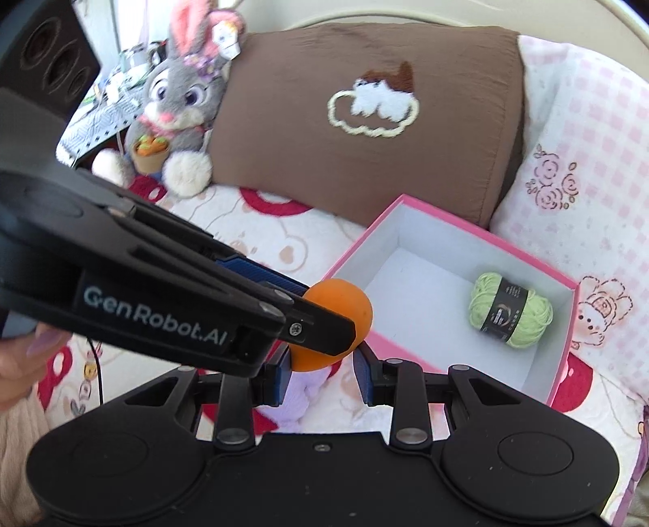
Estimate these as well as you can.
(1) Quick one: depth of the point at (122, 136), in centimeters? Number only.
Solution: 100.0
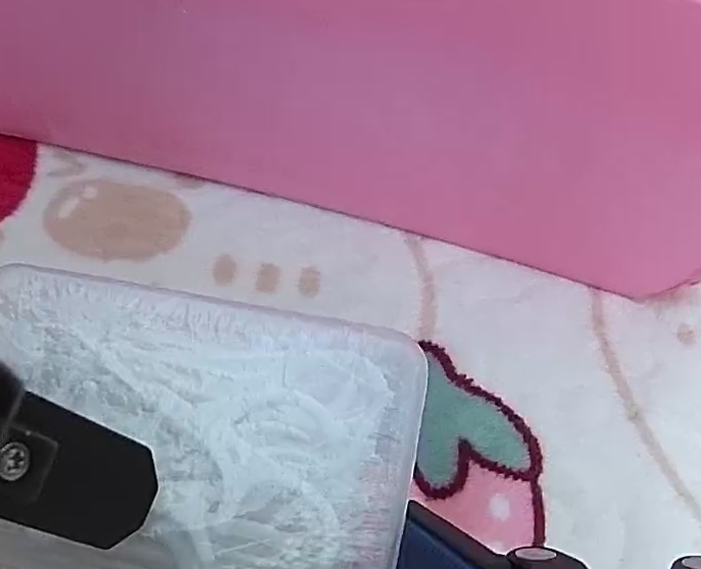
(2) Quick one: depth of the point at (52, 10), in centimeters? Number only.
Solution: 21.4
